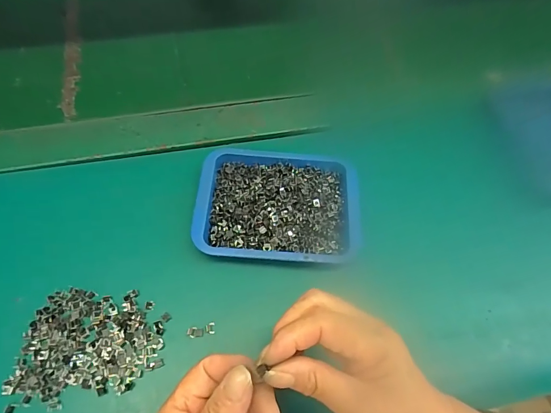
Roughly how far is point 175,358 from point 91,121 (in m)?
0.275

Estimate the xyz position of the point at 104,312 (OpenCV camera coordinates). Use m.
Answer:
(-0.147, 0.092, 0.314)

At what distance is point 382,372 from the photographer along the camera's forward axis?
204 millimetres

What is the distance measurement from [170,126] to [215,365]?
276mm

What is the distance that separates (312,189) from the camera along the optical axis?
0.366 m

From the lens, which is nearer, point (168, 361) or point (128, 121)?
point (168, 361)

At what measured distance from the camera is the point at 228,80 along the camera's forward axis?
456mm

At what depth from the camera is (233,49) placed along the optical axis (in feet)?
1.573

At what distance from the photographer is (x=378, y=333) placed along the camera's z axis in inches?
8.26

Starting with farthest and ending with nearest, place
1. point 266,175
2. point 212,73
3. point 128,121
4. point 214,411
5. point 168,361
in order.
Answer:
1. point 212,73
2. point 128,121
3. point 266,175
4. point 168,361
5. point 214,411

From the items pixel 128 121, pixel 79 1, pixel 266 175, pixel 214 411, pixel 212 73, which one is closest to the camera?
pixel 214 411

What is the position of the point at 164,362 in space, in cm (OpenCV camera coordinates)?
(-9.3, 13.0, 30.4)

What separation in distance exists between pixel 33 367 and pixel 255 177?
0.815 ft

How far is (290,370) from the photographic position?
211mm

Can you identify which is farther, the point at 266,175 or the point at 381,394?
the point at 266,175

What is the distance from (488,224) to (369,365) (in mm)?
279

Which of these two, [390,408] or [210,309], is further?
[210,309]

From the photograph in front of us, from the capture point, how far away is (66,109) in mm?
429

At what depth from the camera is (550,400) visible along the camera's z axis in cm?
95.0

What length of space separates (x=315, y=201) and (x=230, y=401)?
200 millimetres

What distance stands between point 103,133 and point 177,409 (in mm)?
303

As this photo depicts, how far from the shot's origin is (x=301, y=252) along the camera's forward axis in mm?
340

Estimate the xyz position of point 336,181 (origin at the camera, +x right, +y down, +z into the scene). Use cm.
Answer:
(6.5, -2.7, 38.4)
